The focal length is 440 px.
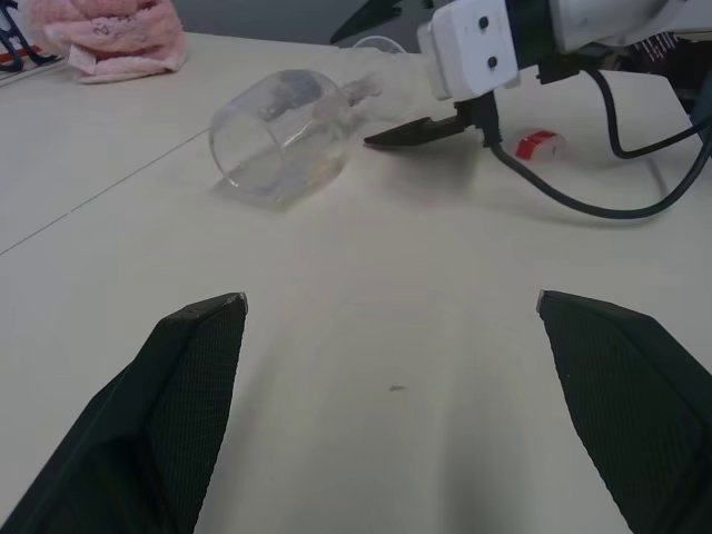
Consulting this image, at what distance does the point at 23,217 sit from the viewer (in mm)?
267

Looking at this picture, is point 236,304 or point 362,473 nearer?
point 236,304

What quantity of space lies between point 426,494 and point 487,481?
2.1 cm

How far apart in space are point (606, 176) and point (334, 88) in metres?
0.20

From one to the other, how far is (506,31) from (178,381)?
228 mm

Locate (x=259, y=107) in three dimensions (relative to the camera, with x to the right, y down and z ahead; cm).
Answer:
(-5.7, -9.5, 25.4)

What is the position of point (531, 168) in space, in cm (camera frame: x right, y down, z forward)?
(12.3, -7.2, 31.2)

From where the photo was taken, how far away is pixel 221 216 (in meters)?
0.27

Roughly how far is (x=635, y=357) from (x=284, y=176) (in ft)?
0.74

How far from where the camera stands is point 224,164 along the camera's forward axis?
0.28m

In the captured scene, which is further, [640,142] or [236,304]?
[640,142]

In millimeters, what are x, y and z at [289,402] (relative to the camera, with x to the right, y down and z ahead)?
(-26, 50, 167)

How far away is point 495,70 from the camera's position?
8.61 inches

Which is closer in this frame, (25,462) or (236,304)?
(236,304)

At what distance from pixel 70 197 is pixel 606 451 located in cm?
32.5

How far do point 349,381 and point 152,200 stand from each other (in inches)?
7.56

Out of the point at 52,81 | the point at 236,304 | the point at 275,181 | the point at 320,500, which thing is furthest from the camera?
the point at 52,81

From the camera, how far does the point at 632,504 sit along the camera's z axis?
0.07 meters

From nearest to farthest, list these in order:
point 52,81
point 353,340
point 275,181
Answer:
point 353,340 → point 275,181 → point 52,81

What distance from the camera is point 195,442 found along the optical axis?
7.2 centimetres

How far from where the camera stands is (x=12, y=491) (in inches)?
5.47

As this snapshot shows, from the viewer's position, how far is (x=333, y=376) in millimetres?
176

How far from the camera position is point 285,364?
0.592ft
